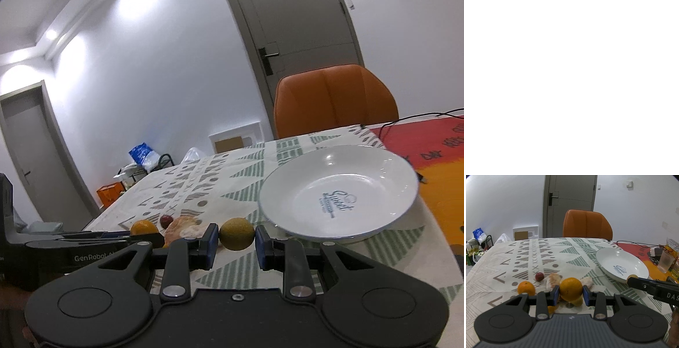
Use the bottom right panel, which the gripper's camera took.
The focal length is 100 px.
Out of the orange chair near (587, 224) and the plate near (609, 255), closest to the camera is the plate.
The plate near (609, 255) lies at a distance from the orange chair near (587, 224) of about 54cm.
